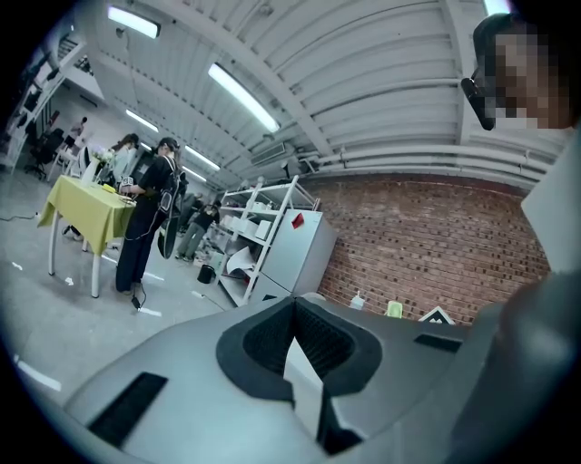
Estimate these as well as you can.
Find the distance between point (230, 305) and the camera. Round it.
Maybe 1.72 m.
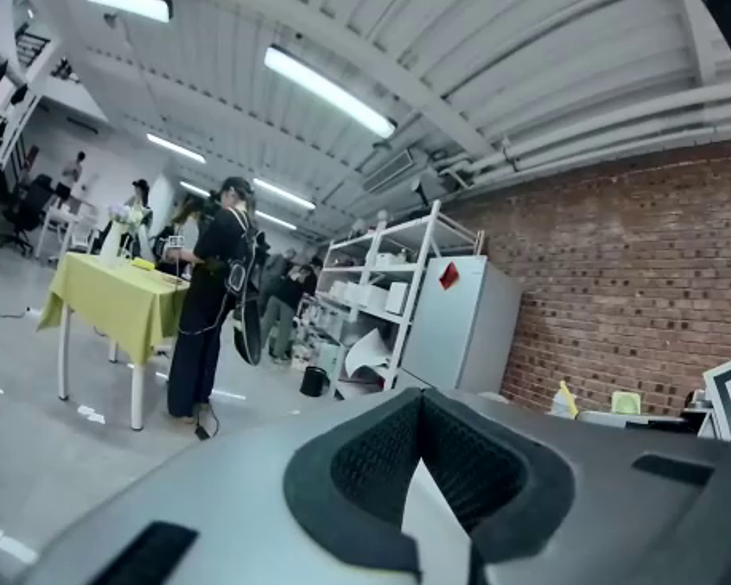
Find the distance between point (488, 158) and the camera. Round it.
Maybe 1.72 m.
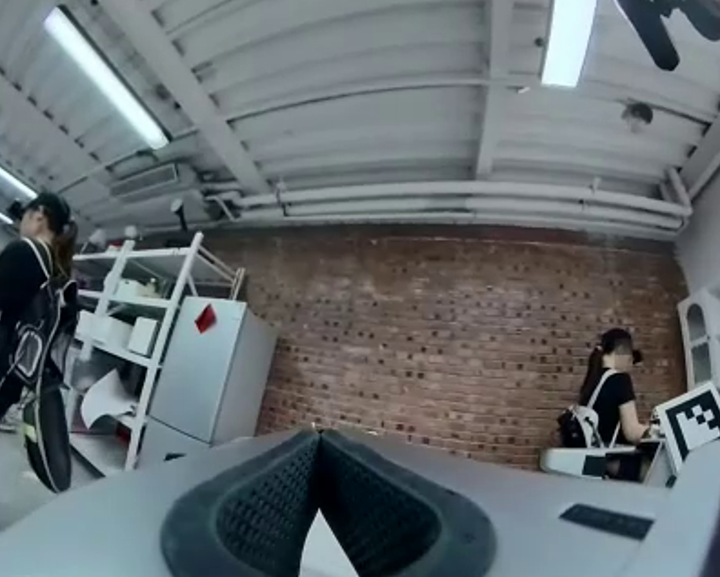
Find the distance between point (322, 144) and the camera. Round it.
Maybe 2.12 m.
